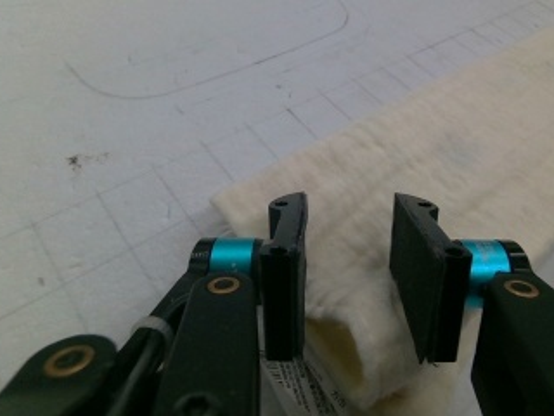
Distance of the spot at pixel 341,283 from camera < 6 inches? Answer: Yep
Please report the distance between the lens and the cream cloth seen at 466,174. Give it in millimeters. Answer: I'd say 136 millimeters.
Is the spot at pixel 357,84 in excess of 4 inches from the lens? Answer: Yep
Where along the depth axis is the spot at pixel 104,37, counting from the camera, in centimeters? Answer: About 17.9 centimeters.
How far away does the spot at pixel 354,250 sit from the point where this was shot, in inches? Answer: It's about 4.1 inches away.
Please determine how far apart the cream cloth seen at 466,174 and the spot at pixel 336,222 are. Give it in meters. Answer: Best guess: 0.062 meters.
